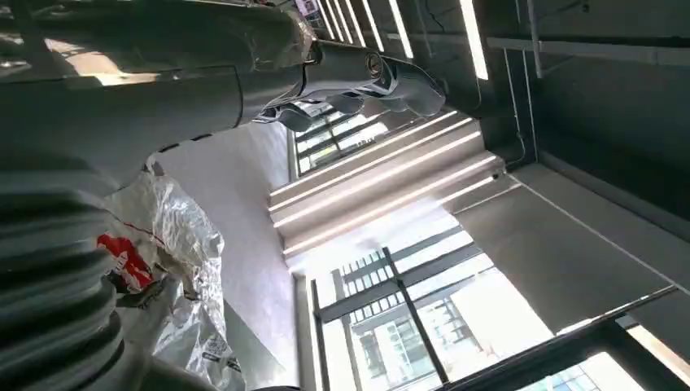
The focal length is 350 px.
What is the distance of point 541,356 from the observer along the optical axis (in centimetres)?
235.6

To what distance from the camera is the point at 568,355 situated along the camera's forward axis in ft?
7.594

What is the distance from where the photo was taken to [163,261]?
1.387ft

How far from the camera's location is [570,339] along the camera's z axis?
2.320 metres
